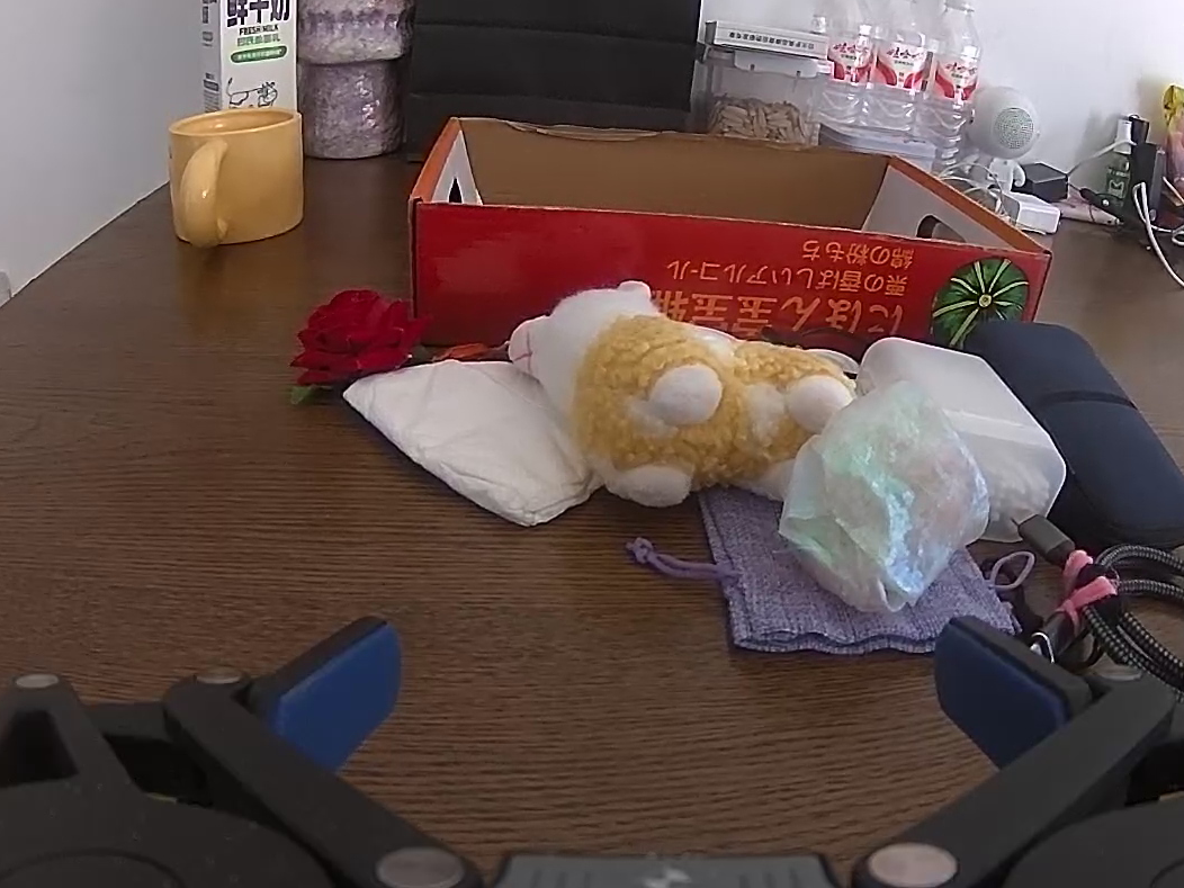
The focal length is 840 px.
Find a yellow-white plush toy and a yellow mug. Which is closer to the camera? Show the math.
Yellow-white plush toy: at (671, 410), depth ≈ 26.0 cm
Yellow mug: at (233, 166), depth ≈ 46.2 cm
Compare the depths: 26.0 < 46.2
Closer: yellow-white plush toy
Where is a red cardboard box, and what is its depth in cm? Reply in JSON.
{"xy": [745, 236], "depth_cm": 37.9}
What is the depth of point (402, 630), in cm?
22.9
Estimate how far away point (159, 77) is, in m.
0.72
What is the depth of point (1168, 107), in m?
0.86
